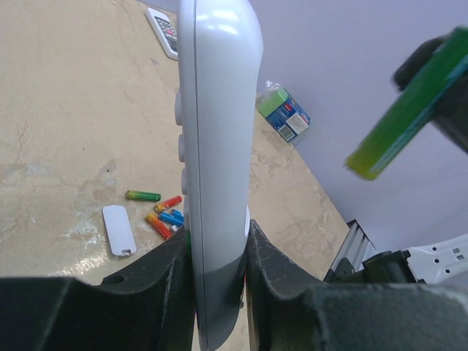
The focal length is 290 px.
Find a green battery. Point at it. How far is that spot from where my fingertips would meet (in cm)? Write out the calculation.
Where the fingertips would meet: at (222, 225), depth ≈ 14.8 cm
Green battery: at (132, 194), depth ≈ 34.5 cm
Ahead = object depth - fingertip depth = 34.5 - 14.8 = 19.7 cm
Right of the fingertips ≈ -12.0 cm
Down from the fingertips ≈ -0.5 cm
Total distance = √(ahead² + right² + down²) = √(19.7² + (-12.0)² + (-0.5)²) = 23.1 cm
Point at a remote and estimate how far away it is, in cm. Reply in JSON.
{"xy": [159, 22], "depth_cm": 59.8}
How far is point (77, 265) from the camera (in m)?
0.270
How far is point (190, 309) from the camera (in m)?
0.104
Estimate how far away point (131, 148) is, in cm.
39.1
